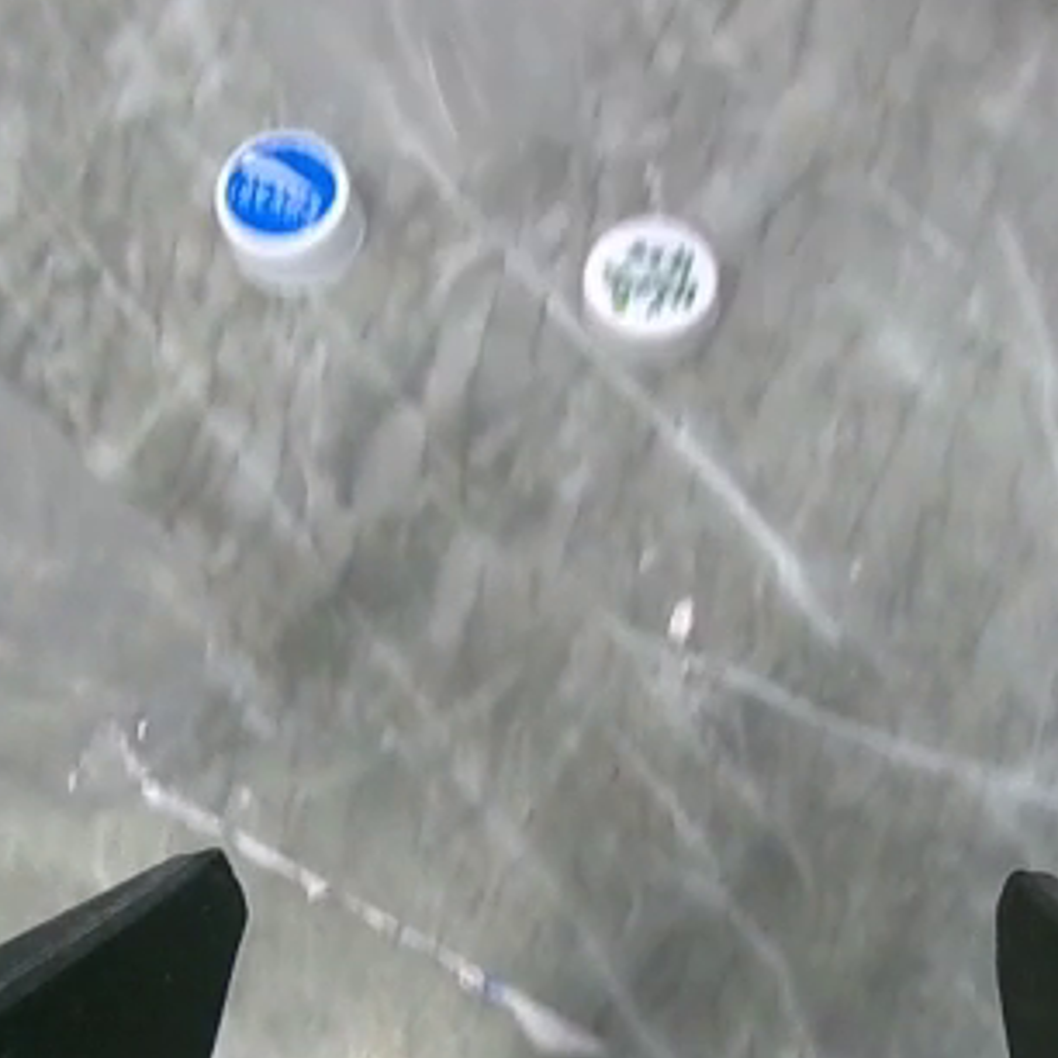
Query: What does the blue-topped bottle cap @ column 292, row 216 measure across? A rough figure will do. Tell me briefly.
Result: The blue-topped bottle cap @ column 292, row 216 has a width of 0.03 m.
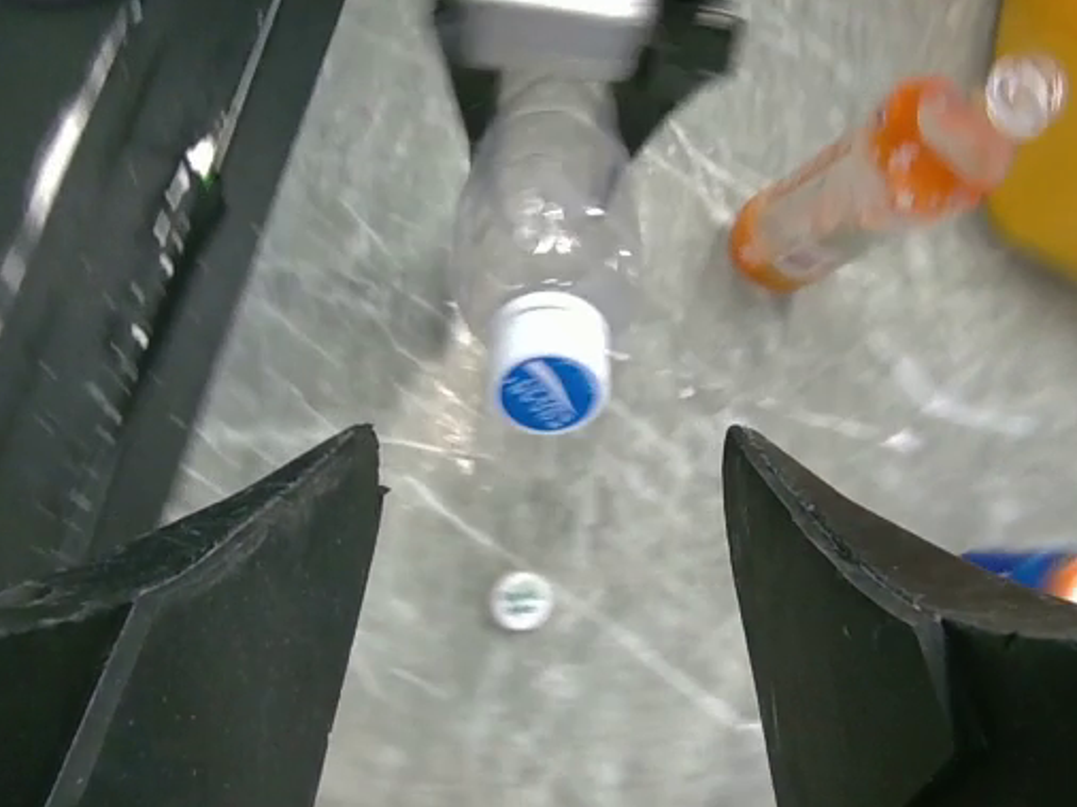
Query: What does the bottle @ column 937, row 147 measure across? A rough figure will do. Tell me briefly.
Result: The bottle @ column 937, row 147 has a width of 0.06 m.
